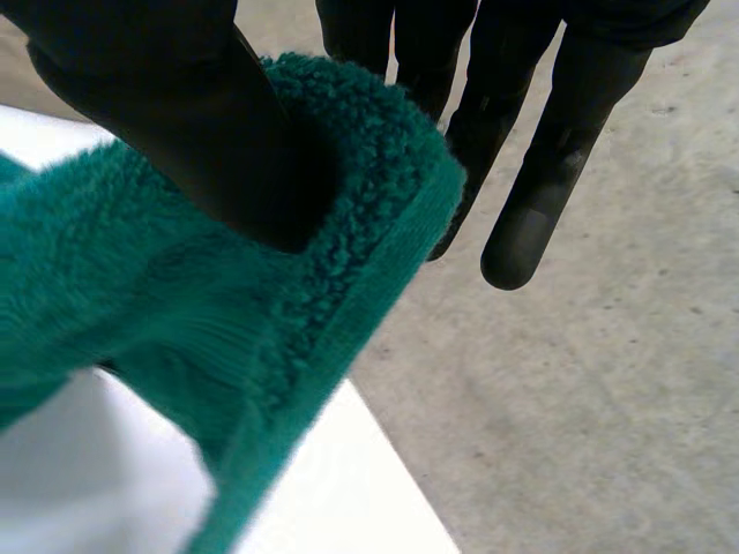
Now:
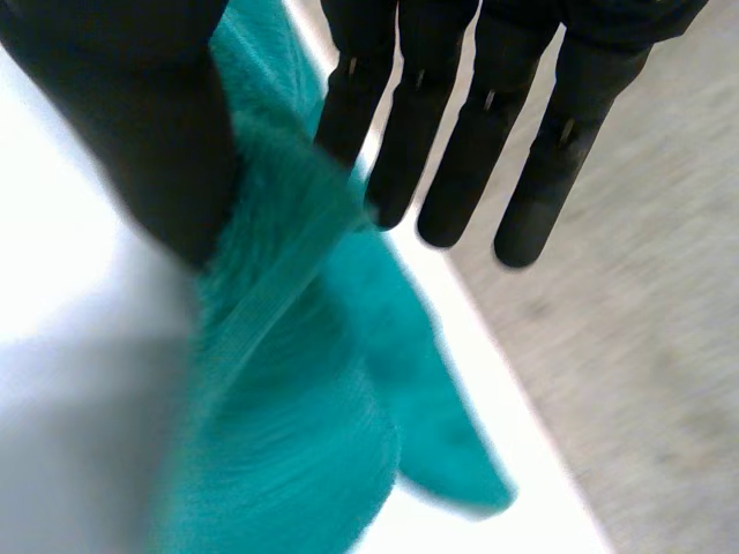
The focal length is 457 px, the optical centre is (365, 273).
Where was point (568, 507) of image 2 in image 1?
[407, 506]
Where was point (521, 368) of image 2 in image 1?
[374, 400]
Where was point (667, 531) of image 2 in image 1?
[481, 510]
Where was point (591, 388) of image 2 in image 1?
[424, 410]
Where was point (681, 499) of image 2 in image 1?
[488, 485]
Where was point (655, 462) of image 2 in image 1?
[470, 461]
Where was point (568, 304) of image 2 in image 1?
[402, 346]
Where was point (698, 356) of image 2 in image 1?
[489, 379]
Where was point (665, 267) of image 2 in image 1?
[464, 314]
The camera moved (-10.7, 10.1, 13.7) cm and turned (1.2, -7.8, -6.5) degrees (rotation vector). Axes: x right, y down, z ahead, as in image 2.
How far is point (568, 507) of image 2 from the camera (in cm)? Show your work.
Same point in image 1: (407, 506)
Lens distortion: small
Without the rotation = (407, 506) rotated by (-1.2, 7.8, 6.5) degrees = (443, 530)
Parallax in x = 443 - 568 = -125 px
Pixels from centre = 443 - 365 = 78 px
Depth = (focal length * move right - pixels from centre * move ahead) / parallax = (457 * (-10.7) - 78 * 13.7) / (-125) = (-4889.9 - 1068.6) / (-125) = -5958.5 / (-125) = 47.7 cm
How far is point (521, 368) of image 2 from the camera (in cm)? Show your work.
Same point in image 1: (374, 400)
Lens distortion: small
Without the rotation = (374, 400) rotated by (-1.2, 7.8, 6.5) degrees = (422, 415)
Parallax in x = 422 - 521 = -99 px
Pixels from centre = 422 - 365 = 57 px
Depth = (focal length * move right - pixels from centre * move ahead) / parallax = (457 * (-10.7) - 57 * 13.7) / (-99) = (-4889.9 - 780.9) / (-99) = -5670.8 / (-99) = 57.3 cm
